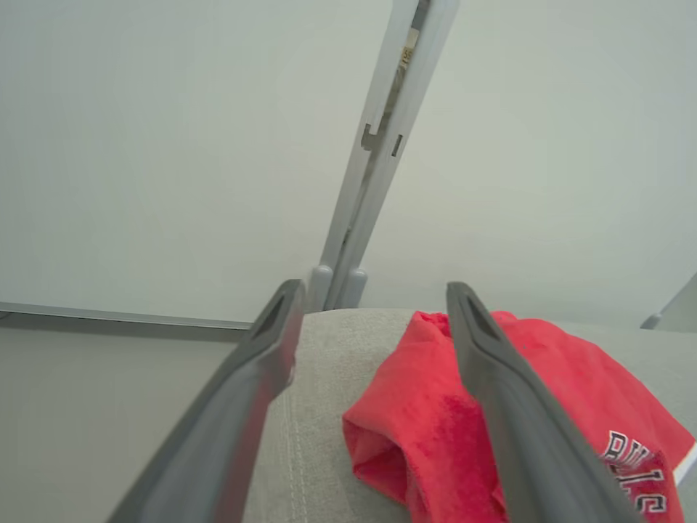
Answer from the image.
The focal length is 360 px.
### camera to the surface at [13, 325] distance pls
Approx. 595mm

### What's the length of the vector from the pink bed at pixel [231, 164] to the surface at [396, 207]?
I don't see the pink bed anywhere in the frame.

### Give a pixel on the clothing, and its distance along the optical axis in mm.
[433, 428], 158mm

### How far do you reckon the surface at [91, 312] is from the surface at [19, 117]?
Approx. 310mm

